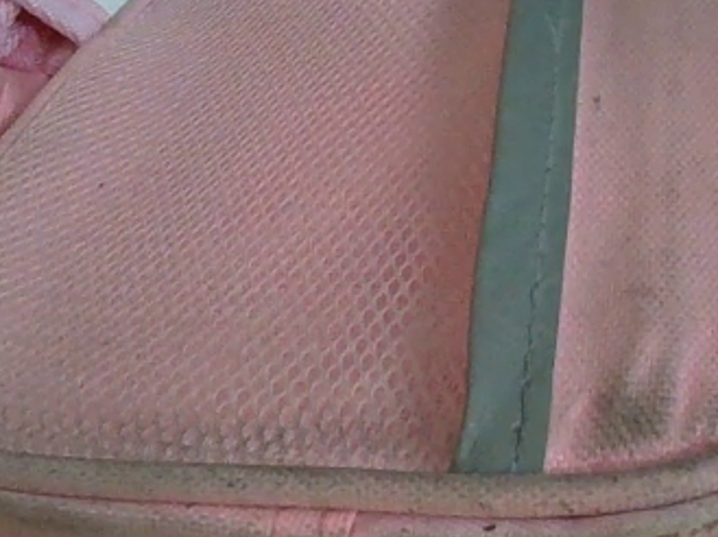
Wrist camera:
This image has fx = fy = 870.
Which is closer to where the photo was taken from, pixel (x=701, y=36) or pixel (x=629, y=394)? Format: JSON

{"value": "pixel (x=629, y=394)"}

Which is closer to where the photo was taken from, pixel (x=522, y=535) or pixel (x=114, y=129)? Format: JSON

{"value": "pixel (x=522, y=535)"}

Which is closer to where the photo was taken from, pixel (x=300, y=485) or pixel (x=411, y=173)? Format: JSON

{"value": "pixel (x=300, y=485)"}

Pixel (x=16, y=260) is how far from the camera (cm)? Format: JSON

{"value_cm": 12.3}

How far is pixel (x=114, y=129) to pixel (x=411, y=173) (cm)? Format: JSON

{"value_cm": 4.9}

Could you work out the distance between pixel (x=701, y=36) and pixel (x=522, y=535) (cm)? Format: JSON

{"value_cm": 8.0}

